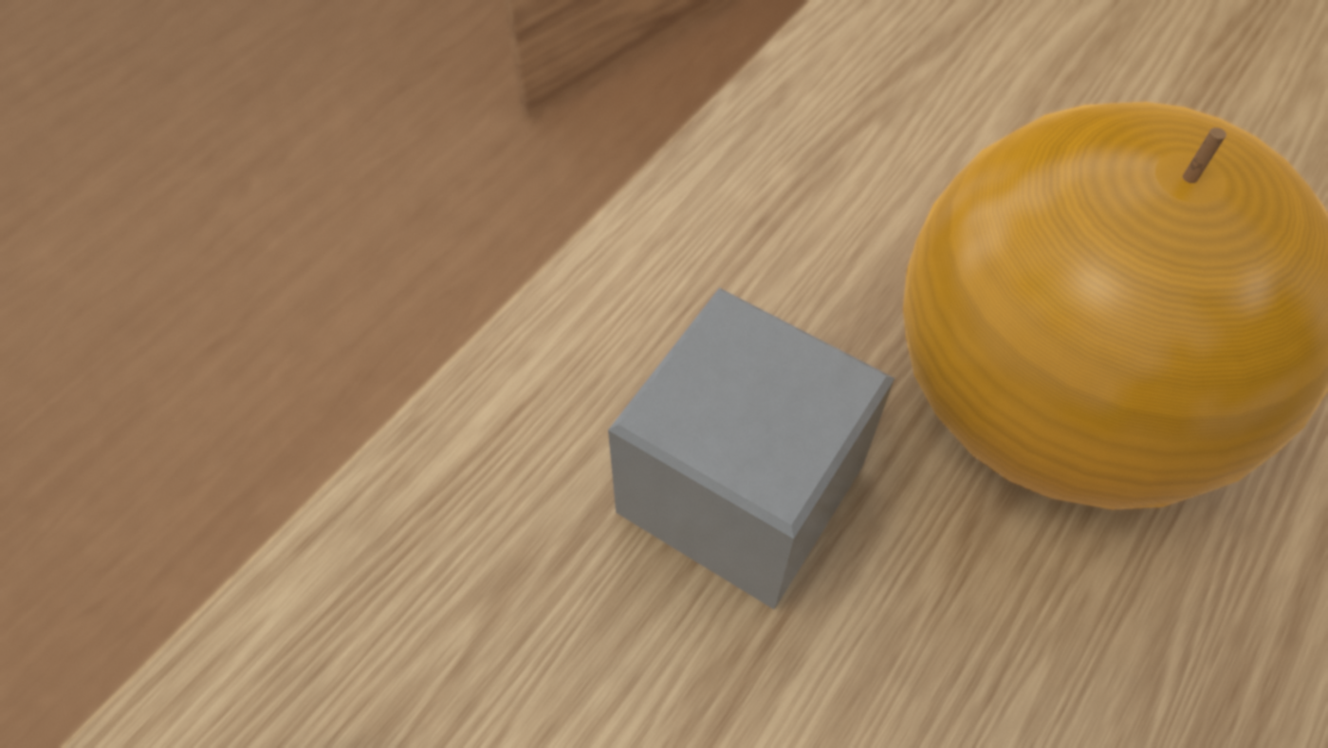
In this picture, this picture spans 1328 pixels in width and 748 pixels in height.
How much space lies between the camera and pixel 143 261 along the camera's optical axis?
46.26 inches

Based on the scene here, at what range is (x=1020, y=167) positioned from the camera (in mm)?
183

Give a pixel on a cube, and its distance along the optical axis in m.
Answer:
(745, 443), 0.183 m

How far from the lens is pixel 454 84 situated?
1330 millimetres

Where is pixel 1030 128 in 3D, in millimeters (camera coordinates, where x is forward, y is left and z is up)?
(192, -69, 46)

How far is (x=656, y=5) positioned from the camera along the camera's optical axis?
1313mm

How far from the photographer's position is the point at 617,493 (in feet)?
0.68

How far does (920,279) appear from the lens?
19.6cm

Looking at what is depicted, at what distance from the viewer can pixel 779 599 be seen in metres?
0.20

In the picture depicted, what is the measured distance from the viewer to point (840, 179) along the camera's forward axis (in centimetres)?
26.9

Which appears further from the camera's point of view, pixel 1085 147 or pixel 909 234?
pixel 909 234

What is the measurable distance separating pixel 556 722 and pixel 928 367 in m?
0.10

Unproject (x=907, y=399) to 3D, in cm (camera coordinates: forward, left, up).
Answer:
(23.3, -5.5, -0.6)

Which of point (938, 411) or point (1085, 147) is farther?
point (938, 411)

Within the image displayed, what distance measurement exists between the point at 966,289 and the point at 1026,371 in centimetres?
1.8

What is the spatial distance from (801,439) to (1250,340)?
0.07 meters

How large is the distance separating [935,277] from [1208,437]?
5.3cm

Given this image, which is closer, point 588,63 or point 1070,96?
point 1070,96
